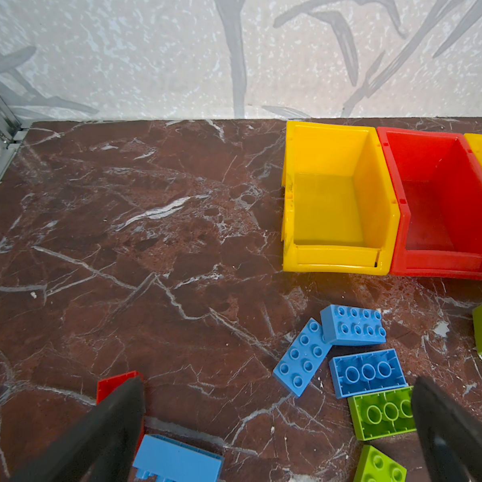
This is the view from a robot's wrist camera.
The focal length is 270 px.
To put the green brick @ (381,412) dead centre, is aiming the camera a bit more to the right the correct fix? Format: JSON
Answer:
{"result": "yes"}
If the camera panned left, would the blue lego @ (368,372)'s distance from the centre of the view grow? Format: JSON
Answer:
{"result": "yes"}
